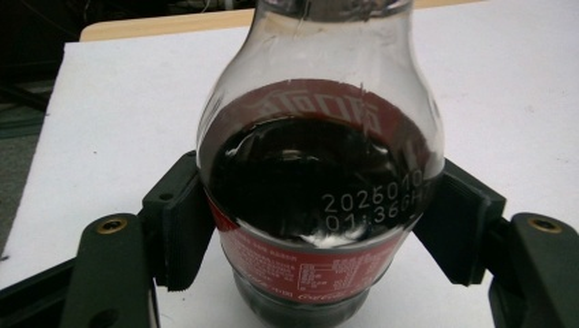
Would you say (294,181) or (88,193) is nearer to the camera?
(294,181)

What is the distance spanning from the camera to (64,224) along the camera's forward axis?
17.4 cm

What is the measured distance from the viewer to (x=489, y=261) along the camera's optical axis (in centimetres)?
7.7

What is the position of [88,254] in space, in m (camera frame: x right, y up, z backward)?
(-0.042, -0.019, -0.061)

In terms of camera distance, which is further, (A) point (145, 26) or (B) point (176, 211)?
(A) point (145, 26)

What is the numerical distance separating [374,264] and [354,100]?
43 millimetres

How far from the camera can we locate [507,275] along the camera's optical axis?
0.229 ft

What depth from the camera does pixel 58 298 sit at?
0.064 metres

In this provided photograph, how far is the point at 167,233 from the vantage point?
0.074 m

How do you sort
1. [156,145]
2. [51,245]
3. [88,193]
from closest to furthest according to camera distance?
1. [51,245]
2. [88,193]
3. [156,145]

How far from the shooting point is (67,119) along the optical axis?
231mm

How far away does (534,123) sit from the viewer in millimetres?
260

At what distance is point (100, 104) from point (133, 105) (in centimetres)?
2.7

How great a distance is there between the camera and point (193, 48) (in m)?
0.312

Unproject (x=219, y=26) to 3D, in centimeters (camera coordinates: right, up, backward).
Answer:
(-9.1, 17.8, -38.3)

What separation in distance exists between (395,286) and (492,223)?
0.325 ft

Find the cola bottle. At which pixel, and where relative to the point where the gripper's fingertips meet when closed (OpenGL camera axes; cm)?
(317, 185), offset (-0.3, 0.3, 4.6)

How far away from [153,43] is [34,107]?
1076 millimetres
